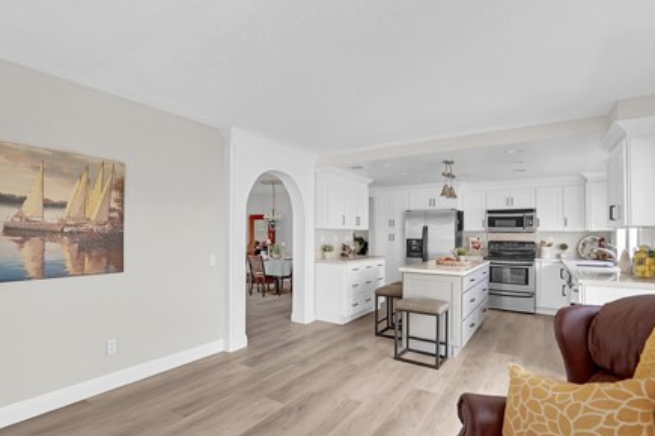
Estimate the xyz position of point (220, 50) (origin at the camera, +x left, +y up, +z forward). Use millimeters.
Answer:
(701, 1078, 2290)

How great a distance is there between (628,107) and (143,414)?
4.60 m

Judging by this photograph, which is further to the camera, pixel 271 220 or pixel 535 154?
pixel 271 220

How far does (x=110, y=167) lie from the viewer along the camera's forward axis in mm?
2837

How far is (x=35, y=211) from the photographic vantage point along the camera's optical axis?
2.38 meters

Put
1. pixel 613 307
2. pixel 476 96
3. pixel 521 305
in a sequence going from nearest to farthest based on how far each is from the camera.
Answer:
pixel 613 307 < pixel 476 96 < pixel 521 305

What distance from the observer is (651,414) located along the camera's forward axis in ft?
3.55

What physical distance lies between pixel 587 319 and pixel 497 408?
1.93ft

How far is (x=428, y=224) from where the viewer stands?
663cm

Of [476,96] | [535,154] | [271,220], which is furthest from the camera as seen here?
[271,220]

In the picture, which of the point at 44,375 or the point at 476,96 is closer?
the point at 44,375

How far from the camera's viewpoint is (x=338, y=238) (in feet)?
20.4

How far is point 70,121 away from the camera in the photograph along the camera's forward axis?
2.63m

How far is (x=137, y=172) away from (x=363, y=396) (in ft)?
8.91

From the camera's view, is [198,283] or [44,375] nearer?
[44,375]

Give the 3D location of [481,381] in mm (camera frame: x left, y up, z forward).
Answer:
(-1351, -1463, 3226)

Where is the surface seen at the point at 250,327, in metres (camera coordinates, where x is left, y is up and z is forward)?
(1.09, -1.53, 4.84)

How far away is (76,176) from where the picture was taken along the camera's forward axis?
2615 millimetres

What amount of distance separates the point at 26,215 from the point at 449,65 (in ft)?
10.2

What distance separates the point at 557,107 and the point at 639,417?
121 inches

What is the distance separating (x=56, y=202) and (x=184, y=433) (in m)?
1.88

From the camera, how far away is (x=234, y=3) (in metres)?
1.84

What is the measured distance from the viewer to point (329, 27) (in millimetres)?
2067
